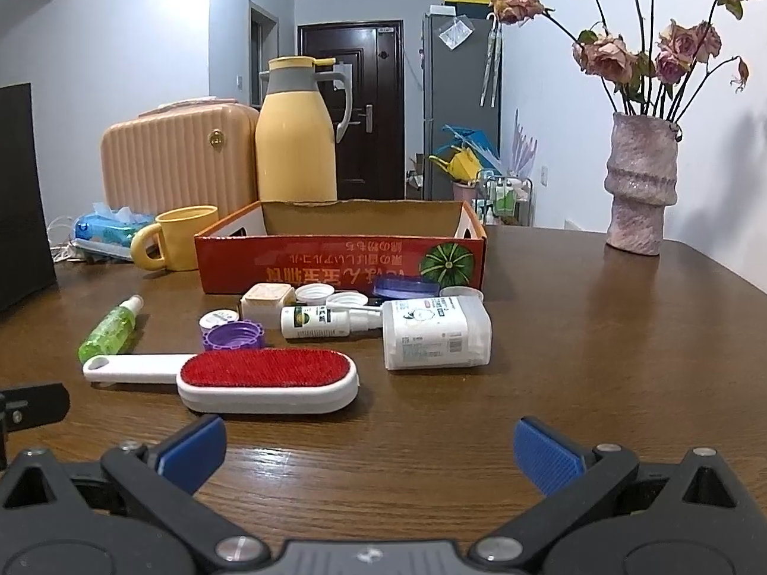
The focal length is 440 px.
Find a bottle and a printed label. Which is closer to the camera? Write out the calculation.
Bottle: pixel (114, 330), depth ~ 36.7 cm
Printed label: pixel (431, 330), depth ~ 33.3 cm
Compare the depths: 33.3 < 36.7
Closer: printed label
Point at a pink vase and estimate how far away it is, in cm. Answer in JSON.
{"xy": [642, 164], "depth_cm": 59.7}
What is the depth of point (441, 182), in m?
3.18
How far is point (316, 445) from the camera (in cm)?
27.4
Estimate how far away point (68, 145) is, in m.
2.76
